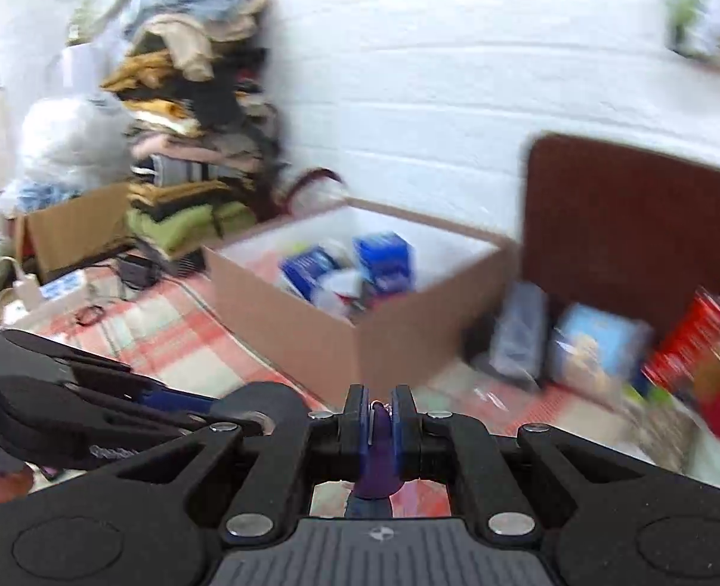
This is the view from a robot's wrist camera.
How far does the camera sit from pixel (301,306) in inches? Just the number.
16.2
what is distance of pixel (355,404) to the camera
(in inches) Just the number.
4.6
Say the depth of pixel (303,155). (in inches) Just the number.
29.8
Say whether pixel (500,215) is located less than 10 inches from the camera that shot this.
No.
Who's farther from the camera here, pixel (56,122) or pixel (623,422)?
pixel (56,122)
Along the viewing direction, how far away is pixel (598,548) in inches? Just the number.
1.8
